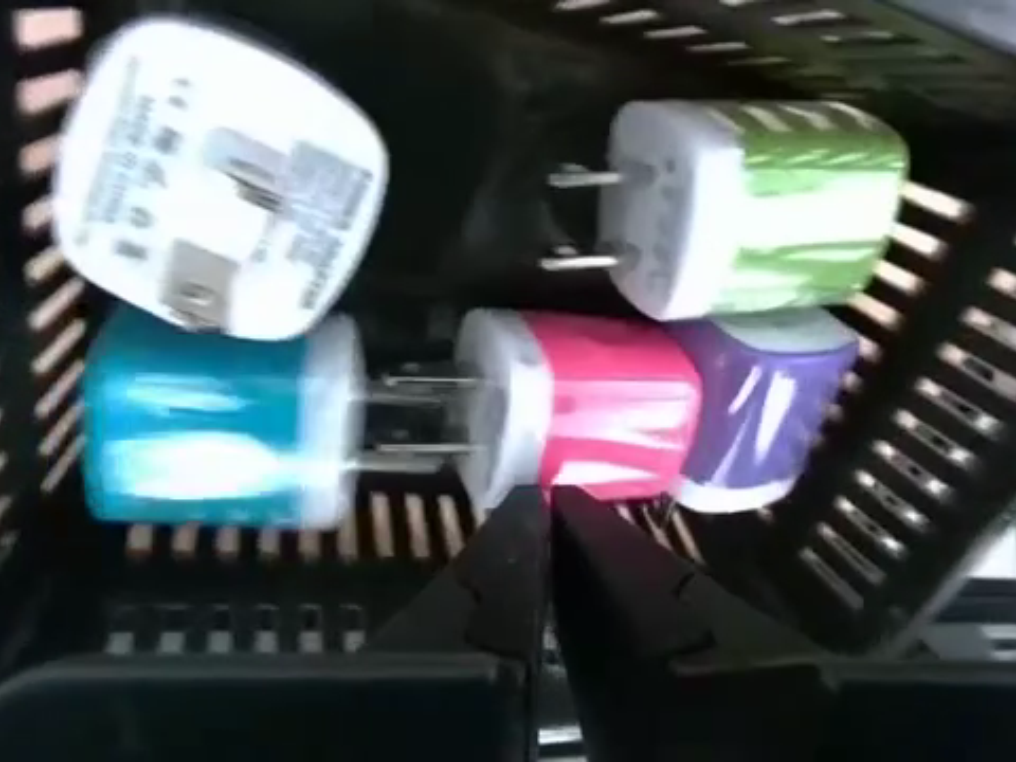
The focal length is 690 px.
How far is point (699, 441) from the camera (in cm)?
11.7
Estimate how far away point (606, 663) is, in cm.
7.8
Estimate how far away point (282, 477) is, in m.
0.098
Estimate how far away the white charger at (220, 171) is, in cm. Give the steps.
Real size: about 3.2 cm
Edges: (162, 318), (270, 49)
Apparent size = sqrt((270 - 162)^2 + (318 - 49)^2) = 290 px
Depth = focal length * real size / apparent size = 690 * 3.2 / 290 = 7.6 cm
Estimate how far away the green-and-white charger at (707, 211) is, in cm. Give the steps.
Real size: about 4.5 cm
Edges: (600, 211), (896, 211)
Apparent size = 896 - 600 = 296 px
Depth = focal length * real size / apparent size = 690 * 4.5 / 296 = 10.5 cm
